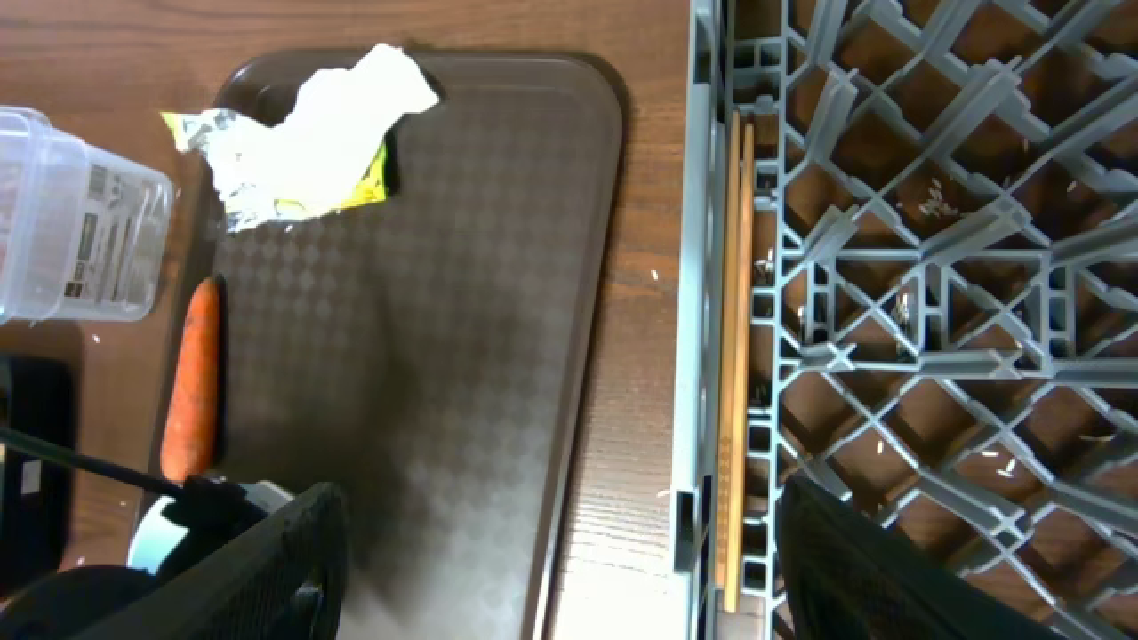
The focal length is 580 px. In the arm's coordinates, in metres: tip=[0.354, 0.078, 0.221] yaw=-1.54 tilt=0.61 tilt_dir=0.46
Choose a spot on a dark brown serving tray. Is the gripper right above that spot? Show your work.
Dark brown serving tray: at (409, 319)
Spot straight below the gripper: (682, 431)
Error right in the image ≈ -0.169 m
Error up in the image ≈ 0.066 m
Image right, in the arm's axes = (cos(yaw), sin(yaw)) = (cos(-1.54), sin(-1.54)) = (0.031, -1.000)
Image up, in the arm's axes = (-sin(yaw), cos(yaw)) = (1.000, 0.031)
Move = error right × image right + error up × image up = -0.169 × (0.031, -1.000) + 0.066 × (1.000, 0.031) = (0.061, 0.171) m
Goal = tip + move = (0.354, 0.078) + (0.061, 0.171) = (0.415, 0.249) m
Distance to move = √(0.061² + 0.171²) = 0.182 m
Lined up (within 0.02 m)? 0.182 ≥ 0.02, so no
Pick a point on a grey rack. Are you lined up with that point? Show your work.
Grey rack: at (765, 64)
Spot straight below the gripper: (682, 431)
Error right in the image ≈ 0.049 m
Error up in the image ≈ 0.201 m
Image right, in the arm's axes = (cos(yaw), sin(yaw)) = (cos(-1.54), sin(-1.54)) = (0.031, -1.000)
Image up, in the arm's axes = (-sin(yaw), cos(yaw)) = (1.000, 0.031)
Move = error right × image right + error up × image up = 0.049 × (0.031, -1.000) + 0.201 × (1.000, 0.031) = (0.203, -0.043) m
Goal = tip + move = (0.354, 0.078) + (0.203, -0.043) = (0.557, 0.035) m
Distance to move = √(0.203² + (-0.043)²) = 0.208 m
Lined up (within 0.02 m)? 0.208 ≥ 0.02, so no
